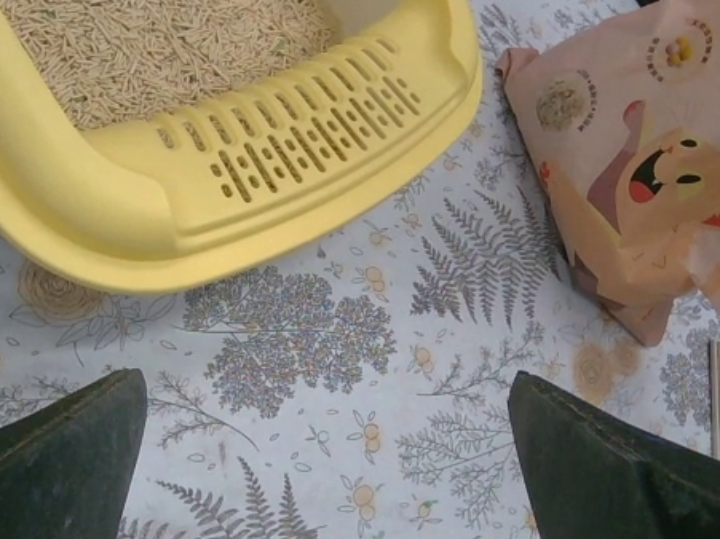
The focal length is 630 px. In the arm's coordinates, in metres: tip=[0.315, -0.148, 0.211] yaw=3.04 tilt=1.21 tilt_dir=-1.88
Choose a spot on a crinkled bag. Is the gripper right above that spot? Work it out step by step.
Crinkled bag: pixel (668, 121)
Going straight down, the gripper lands at: (147, 440)
Gap right in the image: about 0.265 m
Gap up in the image: about 0.194 m
Image right, in the arm's axes = (cos(yaw), sin(yaw)) = (cos(3.04), sin(3.04)) = (-0.995, 0.101)
Image up, in the arm's axes = (-sin(yaw), cos(yaw)) = (-0.101, -0.995)
Move = gap right * image right + gap up * image up = 0.265 * (-0.995, 0.101) + 0.194 * (-0.101, -0.995) = (-0.283, -0.166) m
New position = tip + move = (0.315, -0.148) + (-0.283, -0.166) = (0.032, -0.314) m
Distance to move = sqrt((-0.283)^2 + (-0.166)^2) = 0.328 m
Lined up (within 0.02 m)? 0.328 >= 0.02, so no
